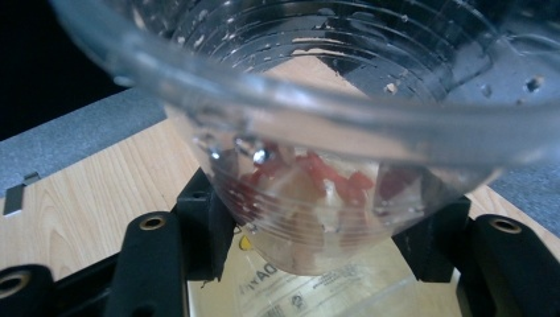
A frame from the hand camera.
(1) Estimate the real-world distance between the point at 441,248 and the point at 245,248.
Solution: 276 millimetres.
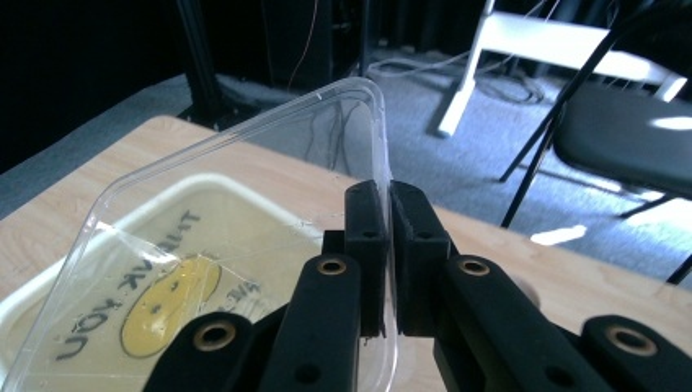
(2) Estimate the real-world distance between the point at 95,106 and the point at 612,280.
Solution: 1585 millimetres.
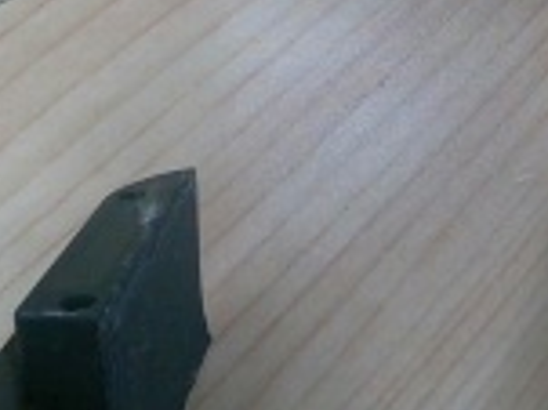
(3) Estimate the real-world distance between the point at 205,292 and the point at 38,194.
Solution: 33 millimetres.
